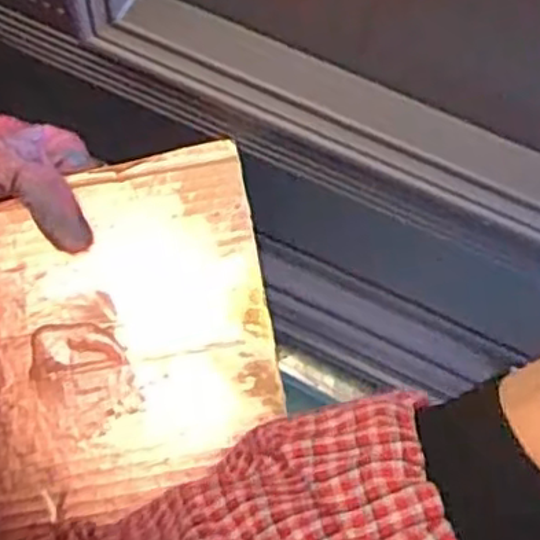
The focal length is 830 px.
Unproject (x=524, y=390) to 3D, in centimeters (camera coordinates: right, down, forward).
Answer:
(8.2, 3.9, 27.3)

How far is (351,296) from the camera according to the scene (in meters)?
0.539

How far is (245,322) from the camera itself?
1.348ft

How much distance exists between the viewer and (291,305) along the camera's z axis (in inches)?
21.70

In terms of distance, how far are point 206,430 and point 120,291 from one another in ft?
0.262

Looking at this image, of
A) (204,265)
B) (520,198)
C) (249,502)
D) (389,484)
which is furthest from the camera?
(204,265)

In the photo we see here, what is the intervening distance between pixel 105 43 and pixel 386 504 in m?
0.244

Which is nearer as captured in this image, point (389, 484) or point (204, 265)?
point (389, 484)

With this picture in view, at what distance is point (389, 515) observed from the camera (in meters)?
0.268

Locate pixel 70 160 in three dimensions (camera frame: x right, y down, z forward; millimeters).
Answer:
(-103, -57, 424)

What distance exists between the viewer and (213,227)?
16.61 inches

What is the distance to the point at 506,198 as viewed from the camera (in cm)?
37.1

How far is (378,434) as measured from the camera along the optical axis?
288 mm

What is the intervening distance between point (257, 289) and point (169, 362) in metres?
0.056

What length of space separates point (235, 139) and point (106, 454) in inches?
6.63

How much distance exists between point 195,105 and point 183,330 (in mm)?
113

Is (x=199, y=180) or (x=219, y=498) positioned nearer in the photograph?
(x=219, y=498)

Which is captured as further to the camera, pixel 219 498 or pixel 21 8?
pixel 21 8

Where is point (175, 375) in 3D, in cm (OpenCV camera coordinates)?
(-4.6, 5.1, 40.4)

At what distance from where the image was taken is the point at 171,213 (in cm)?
42.3

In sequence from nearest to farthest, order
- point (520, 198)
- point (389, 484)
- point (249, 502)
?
point (389, 484) < point (249, 502) < point (520, 198)

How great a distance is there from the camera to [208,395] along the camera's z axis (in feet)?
1.319
